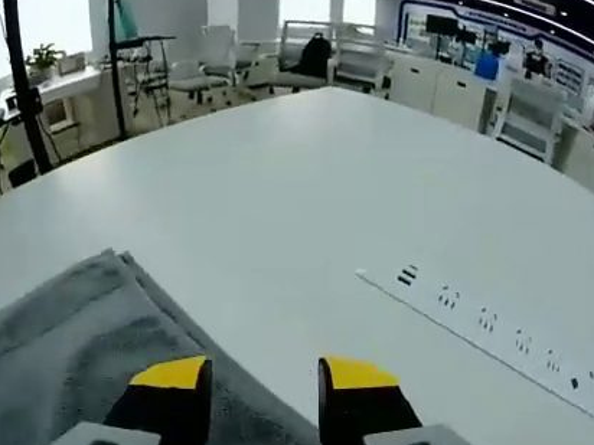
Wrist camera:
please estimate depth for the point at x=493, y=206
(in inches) 14
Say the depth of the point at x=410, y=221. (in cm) 32
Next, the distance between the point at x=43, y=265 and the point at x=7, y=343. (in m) 0.09
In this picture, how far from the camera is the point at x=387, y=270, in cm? 25
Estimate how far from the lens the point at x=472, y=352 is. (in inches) 7
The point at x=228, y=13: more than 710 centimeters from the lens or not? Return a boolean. false
